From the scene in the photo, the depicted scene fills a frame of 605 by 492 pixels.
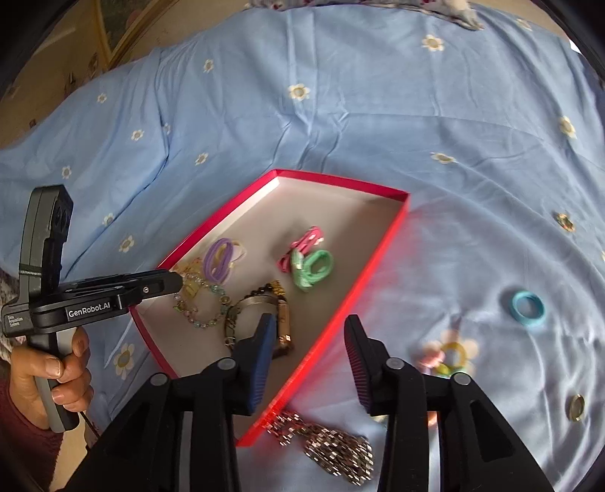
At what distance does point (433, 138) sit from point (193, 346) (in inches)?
18.51

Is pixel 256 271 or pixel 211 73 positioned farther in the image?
pixel 211 73

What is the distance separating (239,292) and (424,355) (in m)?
0.176

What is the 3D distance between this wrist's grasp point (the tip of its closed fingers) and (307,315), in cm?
6.3

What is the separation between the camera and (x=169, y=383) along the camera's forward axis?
0.204 feet

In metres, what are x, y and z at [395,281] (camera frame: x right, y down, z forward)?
(0.078, 0.019, 0.195)

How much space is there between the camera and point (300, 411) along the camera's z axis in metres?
0.136

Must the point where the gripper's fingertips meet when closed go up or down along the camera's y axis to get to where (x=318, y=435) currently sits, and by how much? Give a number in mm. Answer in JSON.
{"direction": "down", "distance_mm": 78}

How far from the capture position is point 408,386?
62 mm

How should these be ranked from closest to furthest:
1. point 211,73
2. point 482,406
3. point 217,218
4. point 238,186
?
point 482,406 < point 217,218 < point 238,186 < point 211,73

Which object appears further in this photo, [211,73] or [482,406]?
[211,73]

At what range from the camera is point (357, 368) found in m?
0.083

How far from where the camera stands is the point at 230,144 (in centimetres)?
52.2

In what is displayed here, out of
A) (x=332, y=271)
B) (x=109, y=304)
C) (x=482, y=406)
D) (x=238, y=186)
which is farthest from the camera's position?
(x=238, y=186)

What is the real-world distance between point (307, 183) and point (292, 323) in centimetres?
20.8

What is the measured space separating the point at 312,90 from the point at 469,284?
46.7 cm

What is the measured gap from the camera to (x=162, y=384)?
0.060 meters

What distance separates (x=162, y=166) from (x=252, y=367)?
827mm

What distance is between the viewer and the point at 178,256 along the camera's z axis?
257 millimetres

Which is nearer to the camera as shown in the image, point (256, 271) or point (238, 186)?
point (256, 271)

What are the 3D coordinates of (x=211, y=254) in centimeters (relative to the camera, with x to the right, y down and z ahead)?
(-10.1, -0.6, 23.0)

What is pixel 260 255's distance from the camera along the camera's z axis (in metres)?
0.255

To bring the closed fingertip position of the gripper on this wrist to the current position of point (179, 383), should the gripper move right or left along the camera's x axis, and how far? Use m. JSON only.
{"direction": "left", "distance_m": 0.048}

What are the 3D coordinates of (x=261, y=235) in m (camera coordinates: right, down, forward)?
(-0.057, -0.030, 0.279)

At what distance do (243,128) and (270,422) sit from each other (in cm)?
58.4

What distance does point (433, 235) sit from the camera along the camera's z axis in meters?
0.217

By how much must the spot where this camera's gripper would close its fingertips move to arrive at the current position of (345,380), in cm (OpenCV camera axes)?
(2.5, 4.8, 1.6)
